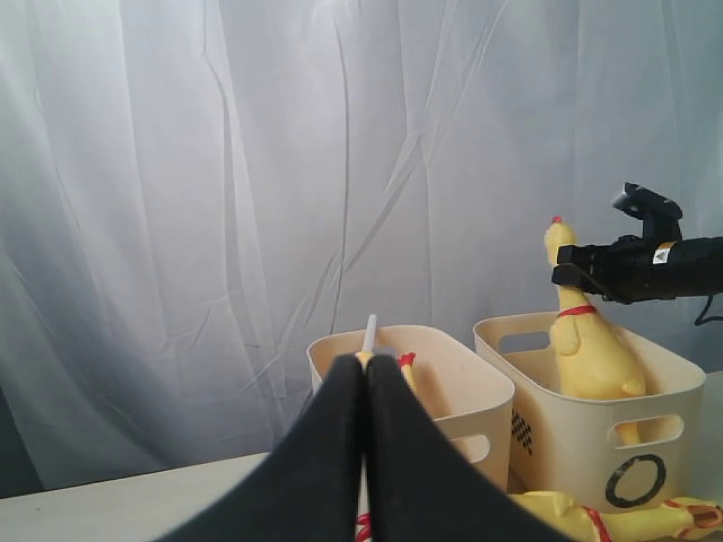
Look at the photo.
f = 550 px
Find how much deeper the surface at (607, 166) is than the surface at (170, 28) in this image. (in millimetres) around 164 millimetres
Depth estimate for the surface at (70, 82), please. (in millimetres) around 713 millimetres
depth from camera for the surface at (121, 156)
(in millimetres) around 744 millimetres
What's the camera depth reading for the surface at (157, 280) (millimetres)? around 792 millimetres
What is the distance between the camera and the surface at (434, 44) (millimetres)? around 782 millimetres
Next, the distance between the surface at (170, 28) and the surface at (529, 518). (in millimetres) around 768 millimetres
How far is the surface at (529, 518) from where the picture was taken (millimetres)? around 63 millimetres
